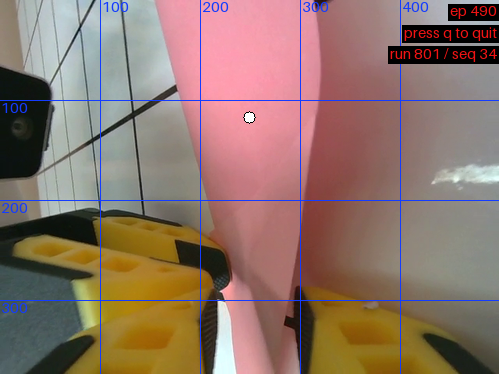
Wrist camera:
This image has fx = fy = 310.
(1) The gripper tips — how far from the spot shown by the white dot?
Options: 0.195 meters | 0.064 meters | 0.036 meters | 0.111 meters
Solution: 0.064 meters
